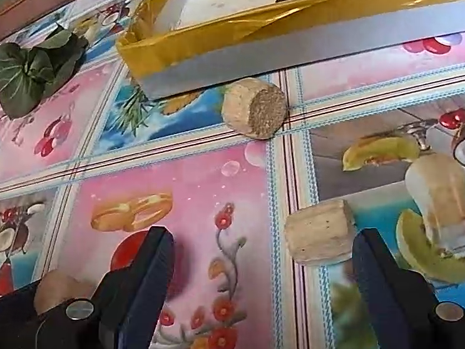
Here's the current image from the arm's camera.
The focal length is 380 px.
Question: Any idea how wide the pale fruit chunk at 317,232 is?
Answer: 2.6 cm

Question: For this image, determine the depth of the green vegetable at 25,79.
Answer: 34.0 cm

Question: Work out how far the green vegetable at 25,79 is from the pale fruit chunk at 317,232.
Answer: 34.8 cm

